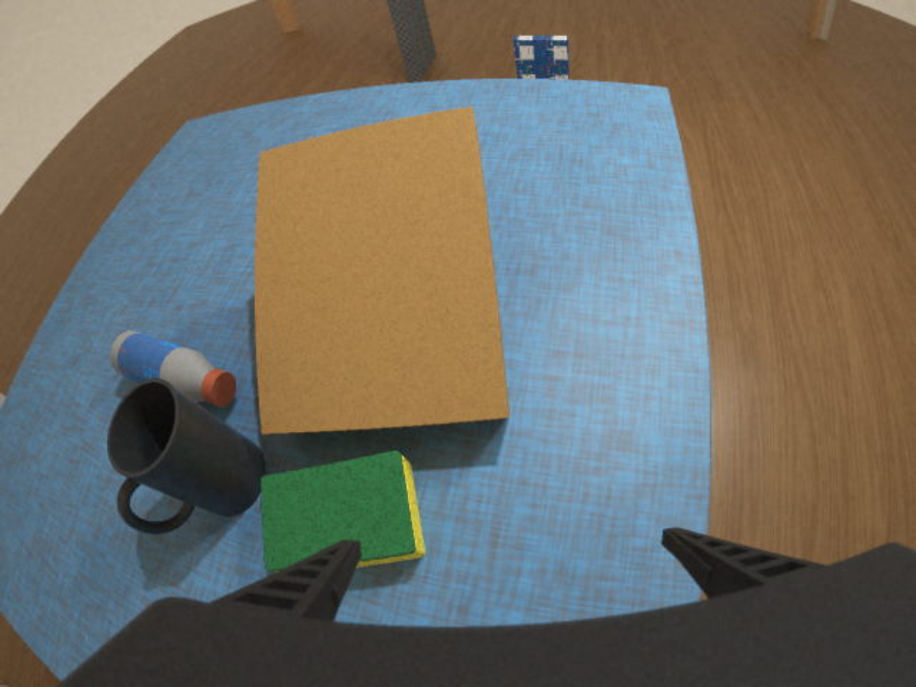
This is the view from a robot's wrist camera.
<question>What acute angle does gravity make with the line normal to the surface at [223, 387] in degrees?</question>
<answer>90 deg.</answer>
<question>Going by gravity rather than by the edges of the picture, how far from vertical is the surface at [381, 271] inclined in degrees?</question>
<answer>65 deg.</answer>
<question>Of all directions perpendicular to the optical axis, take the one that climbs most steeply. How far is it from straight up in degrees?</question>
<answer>58 deg.</answer>
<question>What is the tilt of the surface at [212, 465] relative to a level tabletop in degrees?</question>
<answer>90 deg.</answer>
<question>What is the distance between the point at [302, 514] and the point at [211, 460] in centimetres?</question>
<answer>7.1 cm.</answer>
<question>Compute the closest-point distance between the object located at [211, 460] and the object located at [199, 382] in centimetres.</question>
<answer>1.9 cm.</answer>
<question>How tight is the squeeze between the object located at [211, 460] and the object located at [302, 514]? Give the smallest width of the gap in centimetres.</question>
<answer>1.7 cm.</answer>
